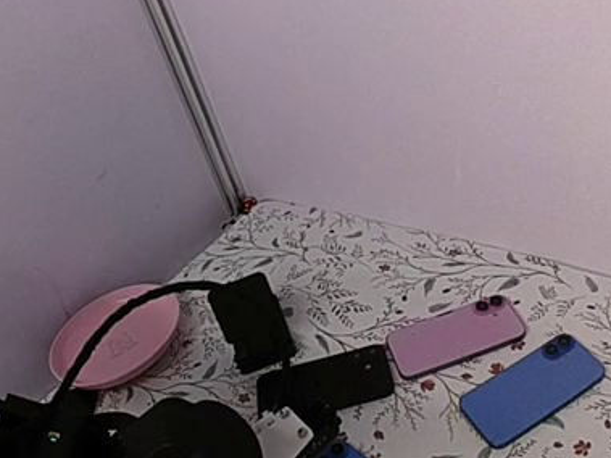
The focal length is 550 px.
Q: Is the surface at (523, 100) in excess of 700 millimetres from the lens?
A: No
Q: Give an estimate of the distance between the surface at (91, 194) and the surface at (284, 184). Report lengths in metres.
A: 0.304
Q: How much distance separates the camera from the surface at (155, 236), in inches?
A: 34.2
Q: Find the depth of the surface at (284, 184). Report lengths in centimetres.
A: 88.4
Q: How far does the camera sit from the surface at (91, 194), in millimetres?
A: 766
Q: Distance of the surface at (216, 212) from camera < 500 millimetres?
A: No
